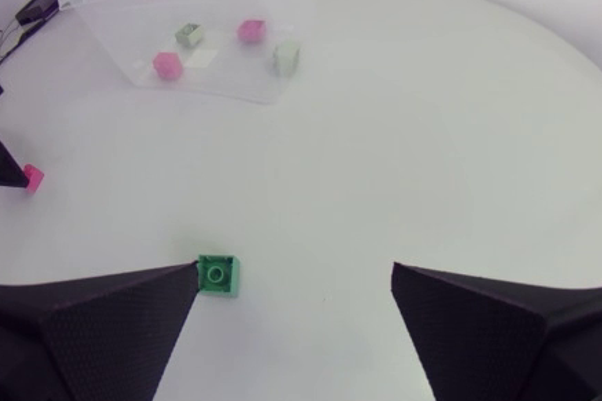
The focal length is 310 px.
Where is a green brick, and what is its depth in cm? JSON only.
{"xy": [218, 266], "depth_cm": 24.2}
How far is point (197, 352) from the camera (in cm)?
23.0
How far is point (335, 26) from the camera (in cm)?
41.1
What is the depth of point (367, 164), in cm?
30.1
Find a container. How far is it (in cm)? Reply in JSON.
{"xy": [143, 0], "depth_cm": 22.2}
